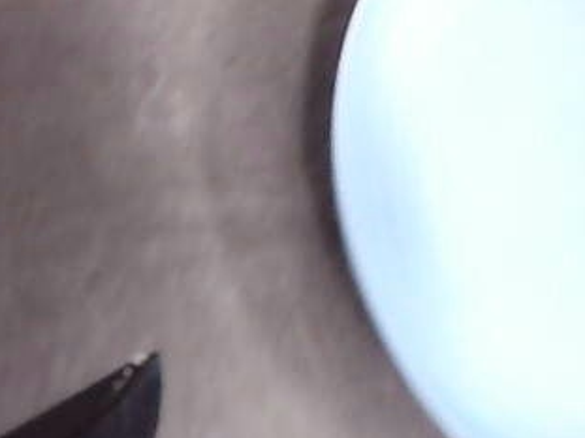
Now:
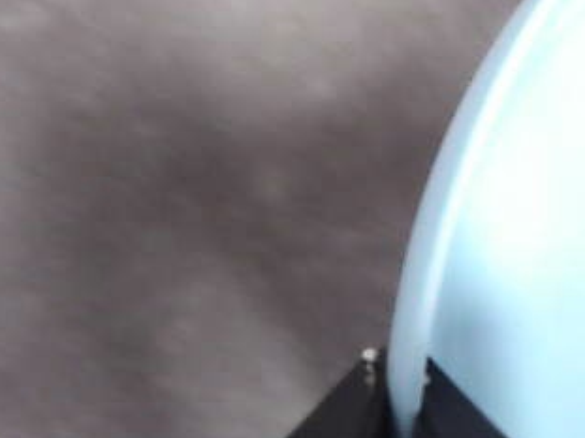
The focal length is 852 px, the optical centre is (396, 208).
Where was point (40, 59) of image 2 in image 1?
out of view
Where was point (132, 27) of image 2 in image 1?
out of view
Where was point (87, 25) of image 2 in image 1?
out of view
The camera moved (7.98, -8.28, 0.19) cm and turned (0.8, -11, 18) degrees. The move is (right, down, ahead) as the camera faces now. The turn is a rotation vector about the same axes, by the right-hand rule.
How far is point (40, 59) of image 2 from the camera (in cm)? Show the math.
Same point in image 1: out of view, so can't triangulate
Depth by eye ~ 27.6 cm
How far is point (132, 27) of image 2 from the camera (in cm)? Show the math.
Same point in image 1: out of view, so can't triangulate
Depth by eye ~ 28.2 cm
